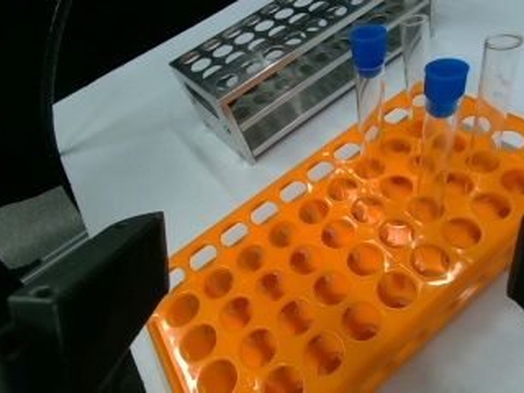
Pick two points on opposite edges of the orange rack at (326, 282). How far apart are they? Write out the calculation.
True size ~ 12.6 cm
Opposite edges: (302, 162), (429, 337)
Apparent size = sqrt((429 - 302)**2 + (337 - 162)**2) = 216 px
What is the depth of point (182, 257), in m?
0.21
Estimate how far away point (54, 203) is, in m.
1.49
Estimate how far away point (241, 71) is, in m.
0.29
